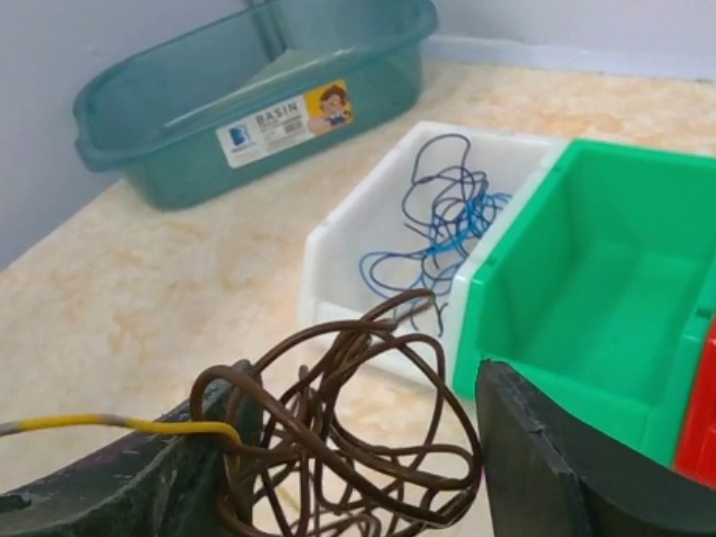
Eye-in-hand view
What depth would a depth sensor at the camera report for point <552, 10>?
roughly 67.5 cm
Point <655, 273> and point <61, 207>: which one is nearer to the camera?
point <655, 273>
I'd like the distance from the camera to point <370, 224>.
roughly 47.0 cm
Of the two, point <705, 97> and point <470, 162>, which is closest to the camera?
point <470, 162>
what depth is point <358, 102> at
roughly 64.8 cm
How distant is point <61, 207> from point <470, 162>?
roughly 49.5 cm
